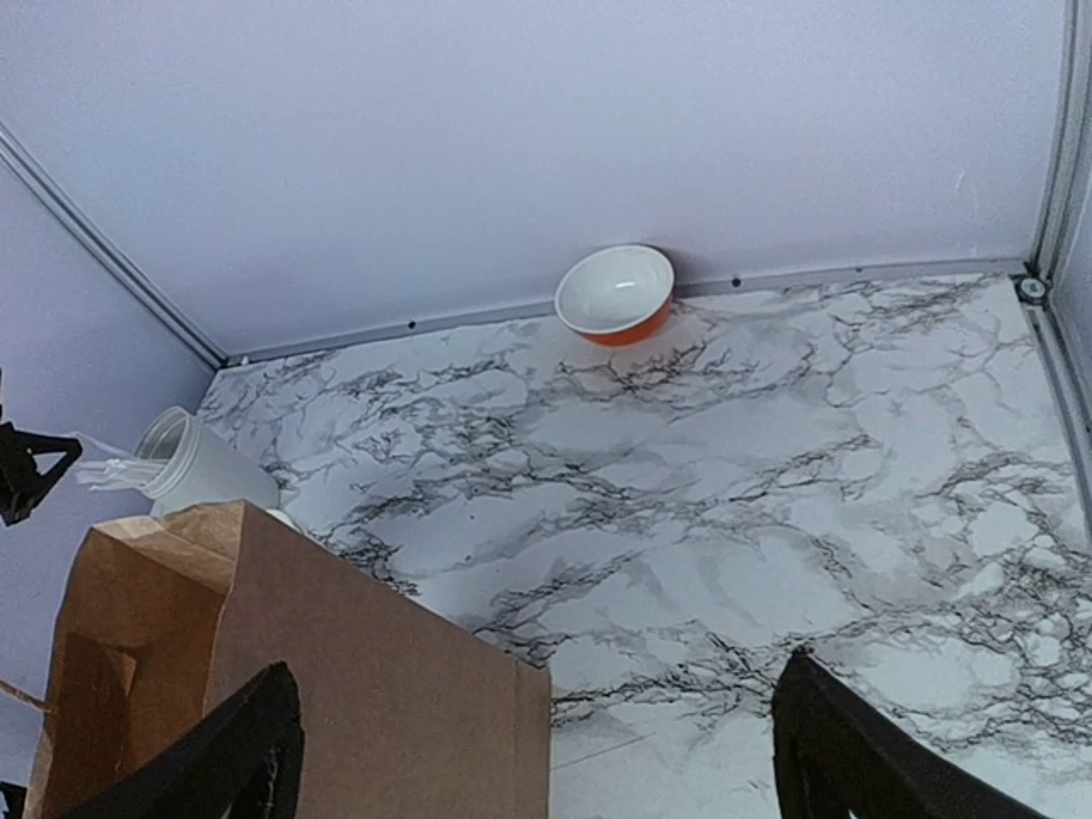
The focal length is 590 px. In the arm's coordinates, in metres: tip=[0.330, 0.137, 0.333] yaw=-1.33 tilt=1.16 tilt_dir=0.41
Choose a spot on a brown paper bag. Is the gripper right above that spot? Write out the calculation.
Brown paper bag: pixel (427, 724)
Going straight down, the gripper lands at: (719, 764)
Error right in the image ≈ -0.115 m
Error up in the image ≈ 0.020 m
Image right, in the arm's axes = (cos(yaw), sin(yaw)) = (cos(-1.33), sin(-1.33)) = (0.238, -0.971)
Image up, in the arm's axes = (-sin(yaw), cos(yaw)) = (0.971, 0.238)
Move = error right × image right + error up × image up = -0.115 × (0.238, -0.971) + 0.020 × (0.971, 0.238) = (-0.008, 0.116) m
Goal = tip + move = (0.330, 0.137) + (-0.008, 0.116) = (0.322, 0.253) m
Length of the move = √((-0.008)² + 0.116²) = 0.116 m
Lined up (within 0.02 m)? 0.116 ≥ 0.02, so no
